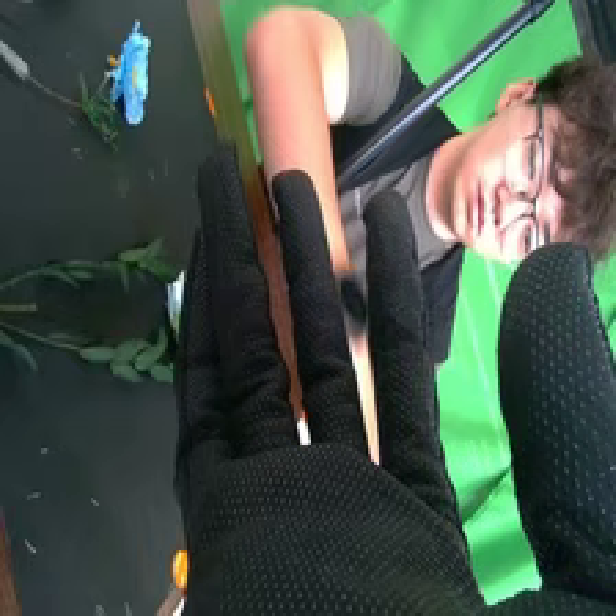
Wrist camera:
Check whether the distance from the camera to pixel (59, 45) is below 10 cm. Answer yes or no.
no
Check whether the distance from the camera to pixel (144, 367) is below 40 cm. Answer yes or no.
yes
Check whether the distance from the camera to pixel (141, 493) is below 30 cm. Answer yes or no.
yes
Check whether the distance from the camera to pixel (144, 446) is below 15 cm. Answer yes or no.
no
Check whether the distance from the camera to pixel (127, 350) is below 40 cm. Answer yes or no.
yes
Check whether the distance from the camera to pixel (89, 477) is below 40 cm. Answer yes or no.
yes
